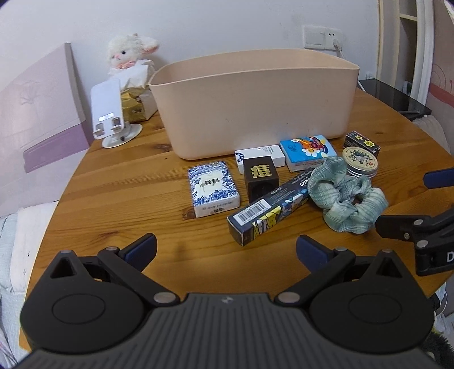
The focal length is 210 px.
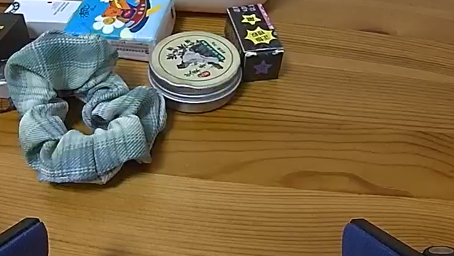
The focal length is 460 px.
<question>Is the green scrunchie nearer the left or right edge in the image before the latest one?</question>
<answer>right</answer>
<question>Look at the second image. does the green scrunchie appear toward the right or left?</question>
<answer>left</answer>
